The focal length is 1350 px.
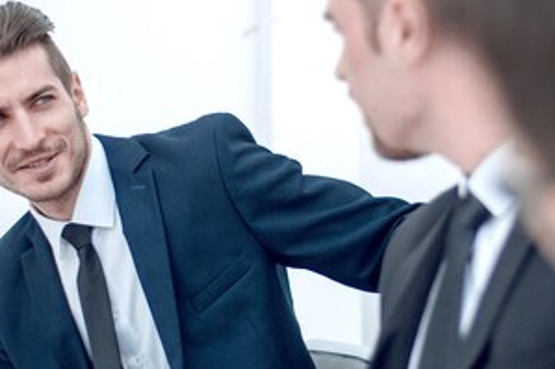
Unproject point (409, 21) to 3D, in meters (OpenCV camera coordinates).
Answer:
(0.14, -0.17, 1.45)

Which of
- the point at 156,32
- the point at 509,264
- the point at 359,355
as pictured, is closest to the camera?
the point at 509,264

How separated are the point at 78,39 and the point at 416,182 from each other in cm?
85

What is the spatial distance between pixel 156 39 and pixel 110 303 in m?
1.05

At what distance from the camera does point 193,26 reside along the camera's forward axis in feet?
10.6

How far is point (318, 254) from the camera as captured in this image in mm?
2244

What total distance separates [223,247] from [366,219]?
0.27 meters

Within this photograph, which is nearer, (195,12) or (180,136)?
(180,136)

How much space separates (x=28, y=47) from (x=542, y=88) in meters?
1.95

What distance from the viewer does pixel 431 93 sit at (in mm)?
1453

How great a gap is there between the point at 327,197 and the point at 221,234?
20cm

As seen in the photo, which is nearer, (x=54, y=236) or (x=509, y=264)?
(x=509, y=264)

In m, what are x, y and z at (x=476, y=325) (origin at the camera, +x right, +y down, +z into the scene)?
(0.19, 0.14, 1.31)

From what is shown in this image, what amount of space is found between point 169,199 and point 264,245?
186 millimetres

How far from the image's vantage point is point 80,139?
2.44 metres

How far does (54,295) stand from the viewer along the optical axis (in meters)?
2.34

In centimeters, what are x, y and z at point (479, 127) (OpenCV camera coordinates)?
(21, -6, 143)

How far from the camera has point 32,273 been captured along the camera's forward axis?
2378 mm

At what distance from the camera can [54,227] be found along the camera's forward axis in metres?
2.40

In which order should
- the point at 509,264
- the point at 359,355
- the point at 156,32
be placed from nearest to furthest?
the point at 509,264
the point at 359,355
the point at 156,32

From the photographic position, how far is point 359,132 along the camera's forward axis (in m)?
3.32

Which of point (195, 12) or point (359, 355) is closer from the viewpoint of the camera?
point (359, 355)

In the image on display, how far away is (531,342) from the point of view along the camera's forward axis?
127 cm
